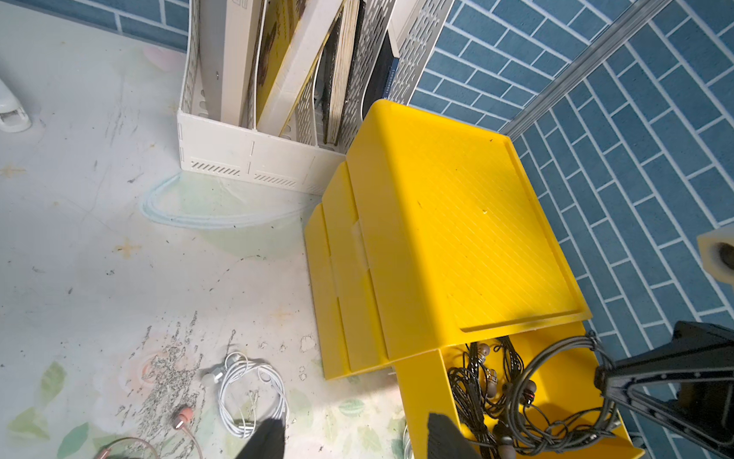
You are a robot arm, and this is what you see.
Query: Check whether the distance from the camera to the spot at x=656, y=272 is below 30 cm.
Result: no
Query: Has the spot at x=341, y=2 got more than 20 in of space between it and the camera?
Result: no
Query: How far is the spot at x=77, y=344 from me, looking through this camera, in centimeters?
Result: 25.7 cm
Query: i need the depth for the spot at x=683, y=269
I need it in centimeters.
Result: 56.4 cm
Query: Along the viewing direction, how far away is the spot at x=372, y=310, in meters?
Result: 0.250 m
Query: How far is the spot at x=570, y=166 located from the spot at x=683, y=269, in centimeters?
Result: 29.5 cm
